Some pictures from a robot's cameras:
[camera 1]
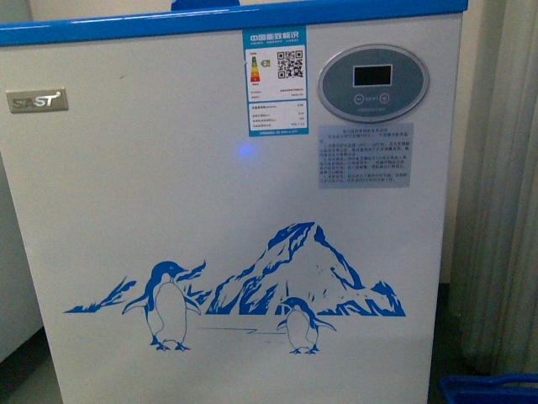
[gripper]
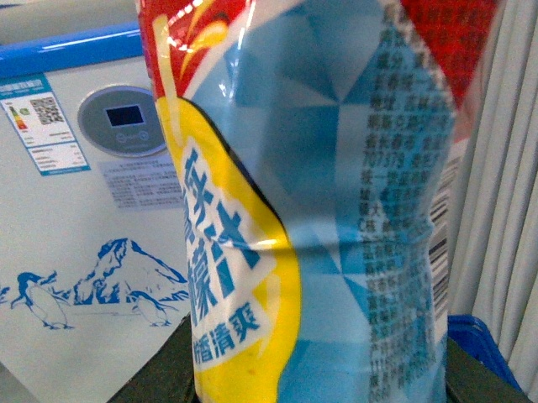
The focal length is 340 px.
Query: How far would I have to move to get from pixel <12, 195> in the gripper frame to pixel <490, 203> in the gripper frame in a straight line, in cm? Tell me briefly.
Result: My estimate is 64.8 centimetres.
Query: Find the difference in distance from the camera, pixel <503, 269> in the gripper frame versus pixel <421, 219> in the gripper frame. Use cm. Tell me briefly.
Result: About 44.6 centimetres.
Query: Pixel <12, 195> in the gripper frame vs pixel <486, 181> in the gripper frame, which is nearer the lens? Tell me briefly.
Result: Pretty sure it's pixel <12, 195> in the gripper frame.
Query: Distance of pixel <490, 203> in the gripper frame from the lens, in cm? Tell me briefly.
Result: About 51.6 centimetres.
